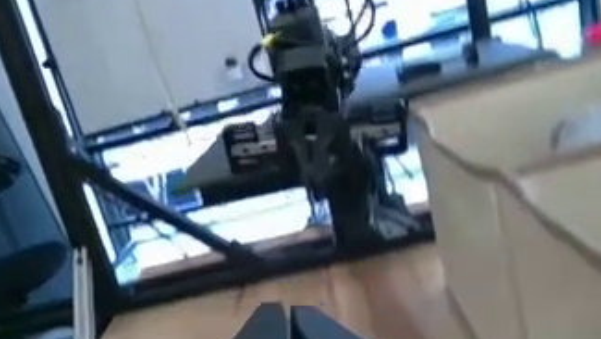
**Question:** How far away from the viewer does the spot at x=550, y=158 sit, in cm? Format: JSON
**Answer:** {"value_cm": 34.8}

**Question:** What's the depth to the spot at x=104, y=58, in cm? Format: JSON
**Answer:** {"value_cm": 324.1}

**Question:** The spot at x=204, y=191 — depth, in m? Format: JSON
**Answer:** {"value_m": 1.226}

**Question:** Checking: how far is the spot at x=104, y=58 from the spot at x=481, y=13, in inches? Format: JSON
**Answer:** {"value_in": 89.0}

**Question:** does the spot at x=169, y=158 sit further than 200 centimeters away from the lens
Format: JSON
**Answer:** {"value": true}

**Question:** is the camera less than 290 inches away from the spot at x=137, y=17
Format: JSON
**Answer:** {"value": true}

